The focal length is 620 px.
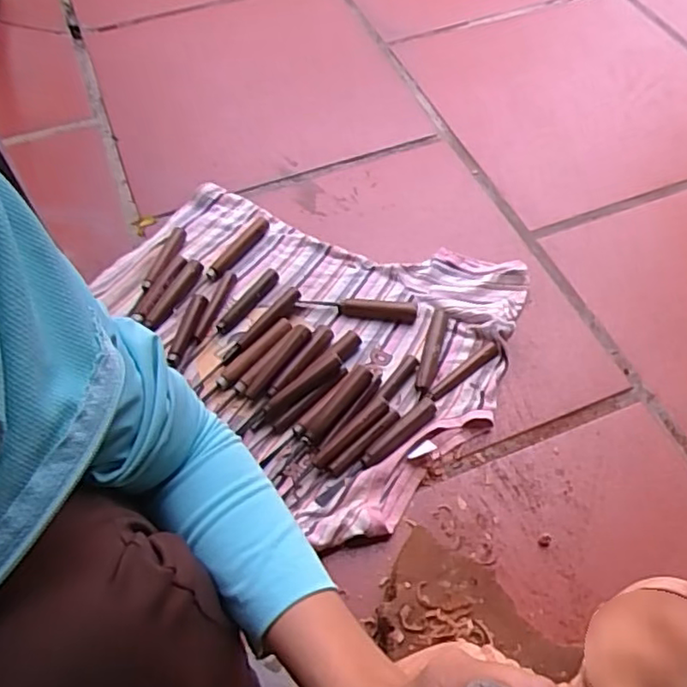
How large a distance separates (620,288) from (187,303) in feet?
1.963

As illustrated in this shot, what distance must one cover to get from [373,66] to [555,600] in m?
0.989

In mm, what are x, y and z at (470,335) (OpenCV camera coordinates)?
(163, -10, 800)

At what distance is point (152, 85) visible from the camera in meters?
1.223

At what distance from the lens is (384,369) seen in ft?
2.559

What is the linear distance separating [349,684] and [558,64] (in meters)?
1.185

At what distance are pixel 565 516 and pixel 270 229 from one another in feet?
1.849

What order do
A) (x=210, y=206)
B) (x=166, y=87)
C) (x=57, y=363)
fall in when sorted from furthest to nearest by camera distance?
1. (x=166, y=87)
2. (x=210, y=206)
3. (x=57, y=363)

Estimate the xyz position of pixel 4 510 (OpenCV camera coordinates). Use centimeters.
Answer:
(-10.6, 5.2, 19.5)

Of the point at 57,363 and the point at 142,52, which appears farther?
the point at 142,52

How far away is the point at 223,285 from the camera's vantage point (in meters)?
0.865

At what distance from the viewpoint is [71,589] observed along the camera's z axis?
21.8cm

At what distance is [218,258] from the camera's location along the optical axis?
90.2 centimetres

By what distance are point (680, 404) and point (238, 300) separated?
1.892 feet

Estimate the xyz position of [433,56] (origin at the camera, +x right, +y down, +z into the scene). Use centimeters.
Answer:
(17.4, -55.2, 120.0)

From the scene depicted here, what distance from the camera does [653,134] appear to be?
3.454ft

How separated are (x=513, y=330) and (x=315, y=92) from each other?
0.649 metres

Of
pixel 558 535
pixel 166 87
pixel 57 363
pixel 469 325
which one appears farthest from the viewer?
pixel 166 87

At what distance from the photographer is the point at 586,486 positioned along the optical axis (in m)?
0.694

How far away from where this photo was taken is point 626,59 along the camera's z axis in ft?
3.843

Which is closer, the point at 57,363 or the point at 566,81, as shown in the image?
the point at 57,363

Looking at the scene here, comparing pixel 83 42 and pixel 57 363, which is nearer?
pixel 57 363

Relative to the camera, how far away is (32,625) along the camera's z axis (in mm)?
206
